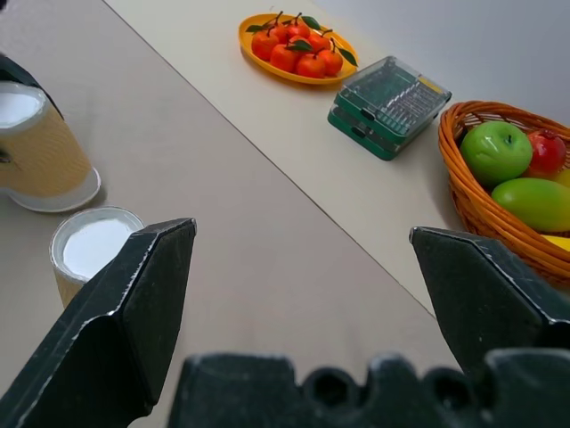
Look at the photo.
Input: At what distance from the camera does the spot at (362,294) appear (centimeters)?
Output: 32.0 centimeters
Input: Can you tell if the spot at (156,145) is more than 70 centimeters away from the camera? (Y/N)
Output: N
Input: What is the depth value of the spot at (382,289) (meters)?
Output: 0.329 meters
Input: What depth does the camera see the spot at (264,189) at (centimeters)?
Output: 37.1 centimeters
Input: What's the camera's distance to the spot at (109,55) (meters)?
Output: 0.448 meters
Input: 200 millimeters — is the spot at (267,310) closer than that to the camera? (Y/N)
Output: N
